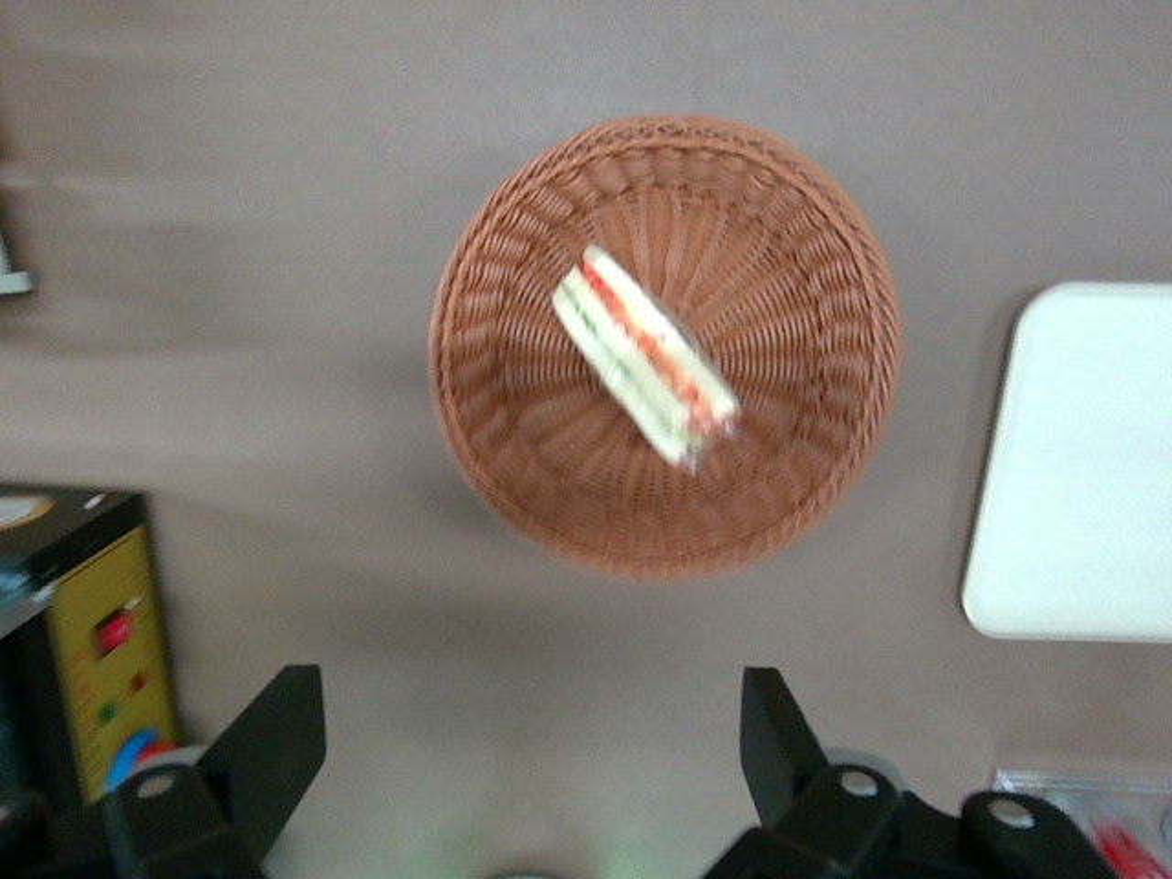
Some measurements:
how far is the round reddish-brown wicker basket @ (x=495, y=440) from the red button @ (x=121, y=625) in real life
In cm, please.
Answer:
30.4 cm
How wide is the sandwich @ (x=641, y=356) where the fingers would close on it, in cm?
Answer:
5.3 cm
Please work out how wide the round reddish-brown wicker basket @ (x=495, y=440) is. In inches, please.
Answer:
11.3 in
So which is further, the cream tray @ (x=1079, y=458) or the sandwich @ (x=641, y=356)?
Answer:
the cream tray
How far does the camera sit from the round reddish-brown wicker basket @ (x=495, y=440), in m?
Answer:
0.488 m
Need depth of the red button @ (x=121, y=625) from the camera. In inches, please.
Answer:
20.0 in
